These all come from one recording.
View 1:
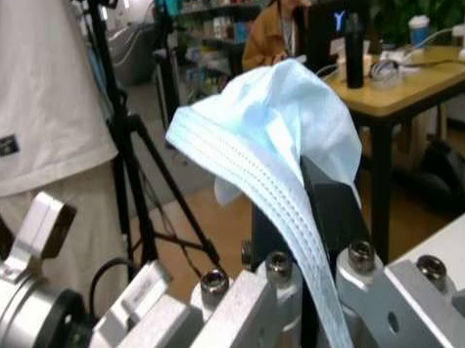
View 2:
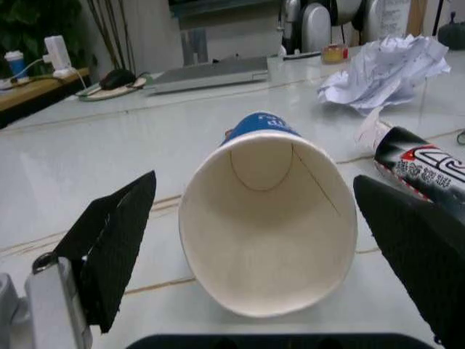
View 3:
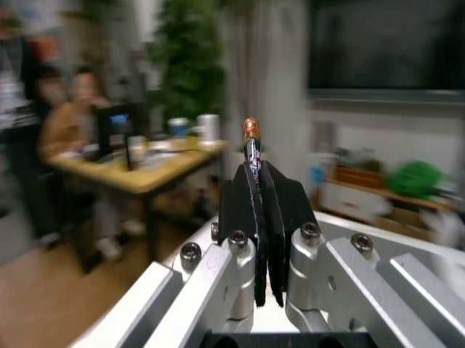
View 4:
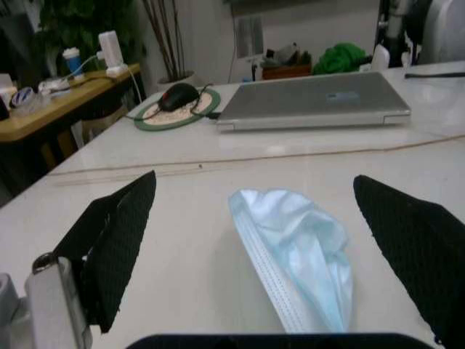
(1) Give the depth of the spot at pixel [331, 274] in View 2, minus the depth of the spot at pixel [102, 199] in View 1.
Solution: -60.9 cm
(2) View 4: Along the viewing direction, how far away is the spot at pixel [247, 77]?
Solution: 223.8 cm
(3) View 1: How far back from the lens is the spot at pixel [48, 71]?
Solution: 64.6 cm
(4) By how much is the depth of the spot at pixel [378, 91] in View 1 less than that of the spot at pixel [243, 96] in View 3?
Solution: 135.7 cm
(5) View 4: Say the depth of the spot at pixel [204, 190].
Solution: 32.0 cm
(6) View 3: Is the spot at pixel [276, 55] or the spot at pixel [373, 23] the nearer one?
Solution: The spot at pixel [373, 23]
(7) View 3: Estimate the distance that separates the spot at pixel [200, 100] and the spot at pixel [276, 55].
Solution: 86.5 cm
